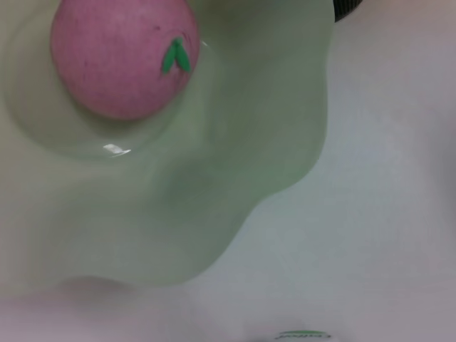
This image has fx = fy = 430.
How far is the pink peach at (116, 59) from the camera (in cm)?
18.8
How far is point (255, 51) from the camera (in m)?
0.220
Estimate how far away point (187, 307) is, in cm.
21.7
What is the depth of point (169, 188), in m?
0.218
